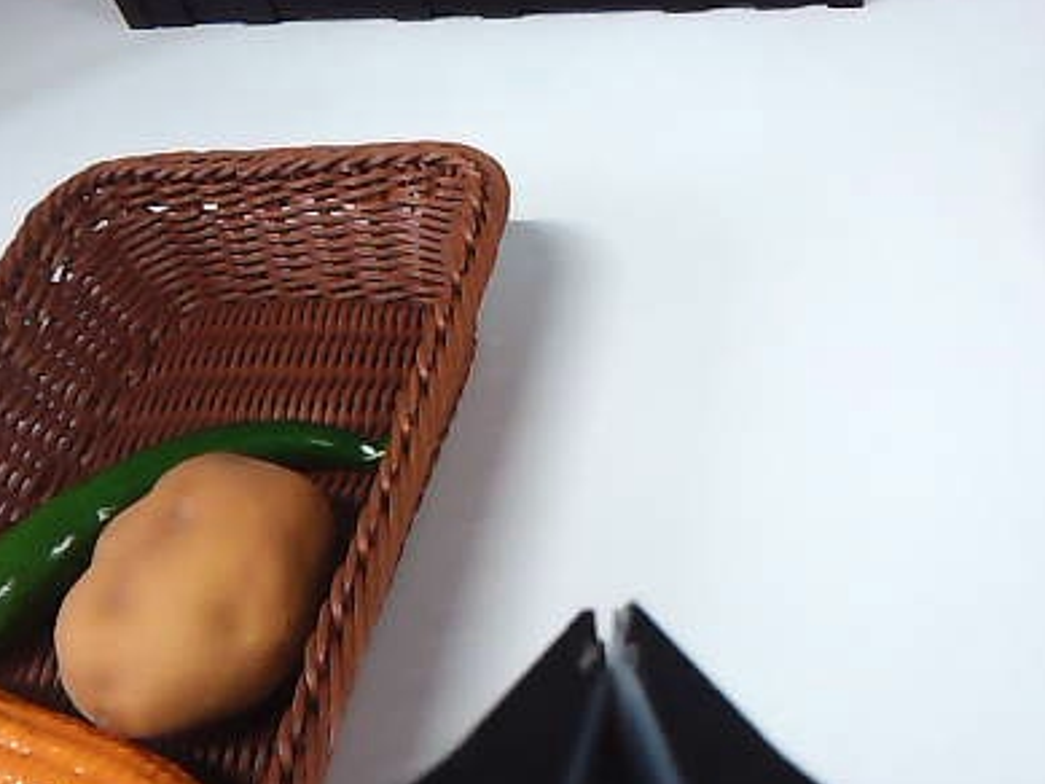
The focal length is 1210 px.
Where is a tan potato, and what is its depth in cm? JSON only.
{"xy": [181, 626], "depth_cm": 32.5}
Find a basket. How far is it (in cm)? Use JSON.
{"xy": [170, 296], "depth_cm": 48.8}
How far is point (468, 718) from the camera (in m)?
0.37
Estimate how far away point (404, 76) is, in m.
0.59
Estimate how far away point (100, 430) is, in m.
0.45
